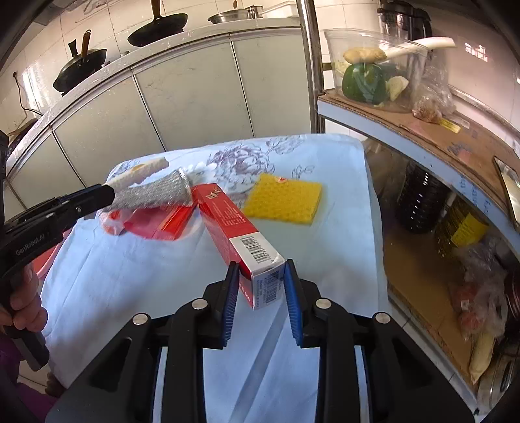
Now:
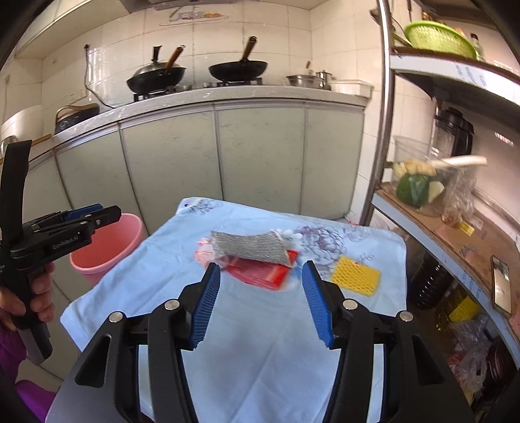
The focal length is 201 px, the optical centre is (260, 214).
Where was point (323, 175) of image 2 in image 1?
[273, 106]
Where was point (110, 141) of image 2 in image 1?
[48, 147]
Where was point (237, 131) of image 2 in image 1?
[162, 87]
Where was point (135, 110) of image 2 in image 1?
[60, 107]
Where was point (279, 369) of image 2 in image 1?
hidden
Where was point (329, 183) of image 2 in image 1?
[282, 113]
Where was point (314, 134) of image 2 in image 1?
[249, 66]
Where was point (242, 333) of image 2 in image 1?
[136, 302]
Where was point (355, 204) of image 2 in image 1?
hidden
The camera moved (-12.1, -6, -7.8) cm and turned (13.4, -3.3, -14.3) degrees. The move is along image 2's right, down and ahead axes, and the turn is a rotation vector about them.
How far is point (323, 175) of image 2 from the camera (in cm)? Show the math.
Match in image 1: (273, 106)
Lens distortion: too large to triangulate
Estimated depth ≈ 99.9 cm
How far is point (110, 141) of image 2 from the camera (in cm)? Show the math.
Match in image 1: (48, 147)
Lens distortion: too large to triangulate
Estimated depth ≈ 59.2 cm
